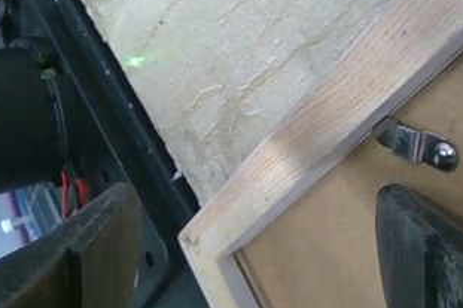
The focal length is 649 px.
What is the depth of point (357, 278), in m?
0.167
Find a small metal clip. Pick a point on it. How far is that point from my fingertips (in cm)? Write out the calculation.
Where the fingertips would meet: pixel (258, 197), depth: about 15.0 cm
Small metal clip: pixel (418, 147), depth: about 14.2 cm
Forward = object depth - fingertip depth = 14.2 - 15.0 = -0.8 cm
Right of the fingertips: about 3.5 cm
Down from the fingertips: about -1.2 cm
Distance = sqrt(forward^2 + right^2 + down^2) = sqrt((-0.8)^2 + 3.5^2 + (-1.2)^2) = 3.8 cm
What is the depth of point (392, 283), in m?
0.133
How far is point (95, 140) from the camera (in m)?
0.262
